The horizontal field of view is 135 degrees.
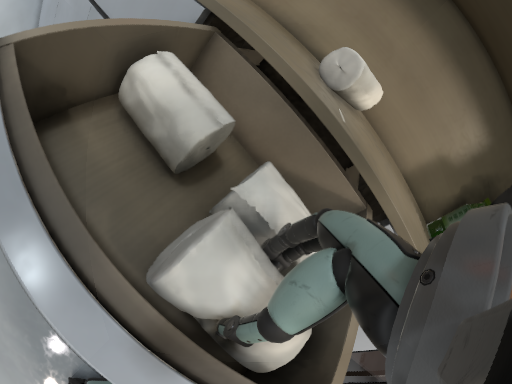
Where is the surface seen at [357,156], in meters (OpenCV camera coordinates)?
(0.126, -0.044, 0.247)

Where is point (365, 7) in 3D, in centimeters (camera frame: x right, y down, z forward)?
(25.5, -43.1, 33.0)

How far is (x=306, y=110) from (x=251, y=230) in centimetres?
45.7

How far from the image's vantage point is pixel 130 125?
215mm

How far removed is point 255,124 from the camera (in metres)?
0.300

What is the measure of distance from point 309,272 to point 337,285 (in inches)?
0.45

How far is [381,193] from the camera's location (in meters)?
0.253

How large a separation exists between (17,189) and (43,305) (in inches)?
1.53

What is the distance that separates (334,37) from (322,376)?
603 mm

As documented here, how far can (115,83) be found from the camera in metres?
0.200

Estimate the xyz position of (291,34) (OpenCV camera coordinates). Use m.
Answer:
(0.090, -0.398, 0.444)

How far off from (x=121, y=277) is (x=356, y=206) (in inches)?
11.58

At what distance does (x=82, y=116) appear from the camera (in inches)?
6.91

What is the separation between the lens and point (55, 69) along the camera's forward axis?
112 mm

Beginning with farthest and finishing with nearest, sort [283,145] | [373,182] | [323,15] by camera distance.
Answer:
1. [323,15]
2. [283,145]
3. [373,182]

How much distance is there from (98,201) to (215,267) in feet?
0.433

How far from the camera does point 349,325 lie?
144mm

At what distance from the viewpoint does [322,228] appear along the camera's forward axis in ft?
0.325

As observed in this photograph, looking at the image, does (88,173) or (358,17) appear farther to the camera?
(358,17)

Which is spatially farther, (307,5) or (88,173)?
(307,5)

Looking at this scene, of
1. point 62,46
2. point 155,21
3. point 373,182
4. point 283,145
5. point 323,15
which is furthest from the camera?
point 323,15

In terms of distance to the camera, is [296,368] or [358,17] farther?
[358,17]

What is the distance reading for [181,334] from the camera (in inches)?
2.97
